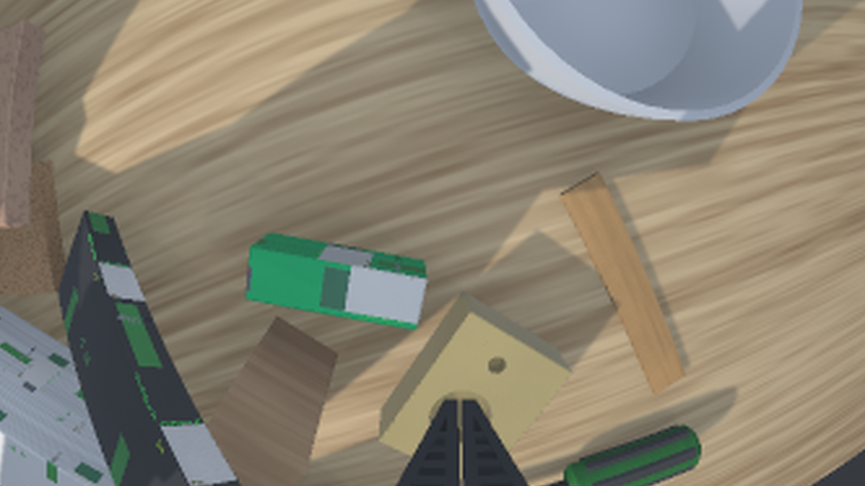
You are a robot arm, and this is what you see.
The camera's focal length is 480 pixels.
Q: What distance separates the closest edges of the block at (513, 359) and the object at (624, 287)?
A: 0.033 m
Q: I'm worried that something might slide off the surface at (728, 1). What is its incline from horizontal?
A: 79°
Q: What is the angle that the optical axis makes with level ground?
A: 77°
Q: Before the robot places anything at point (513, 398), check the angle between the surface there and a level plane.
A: 0°
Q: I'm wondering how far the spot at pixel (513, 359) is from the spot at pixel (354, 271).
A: 0.070 m
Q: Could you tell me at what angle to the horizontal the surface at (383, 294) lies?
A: 0°
